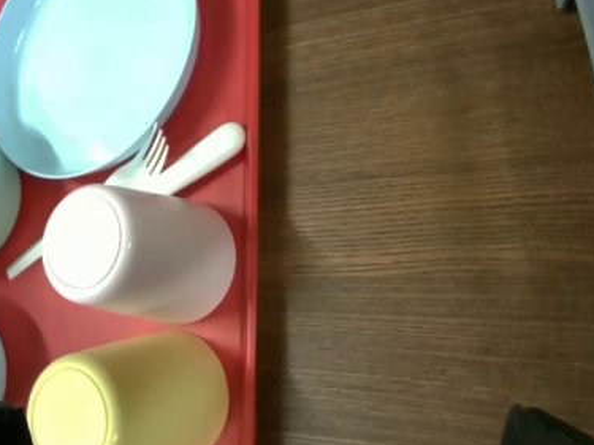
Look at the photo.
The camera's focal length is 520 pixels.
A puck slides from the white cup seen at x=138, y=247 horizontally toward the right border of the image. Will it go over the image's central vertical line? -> yes
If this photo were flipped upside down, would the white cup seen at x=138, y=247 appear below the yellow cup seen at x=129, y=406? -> yes
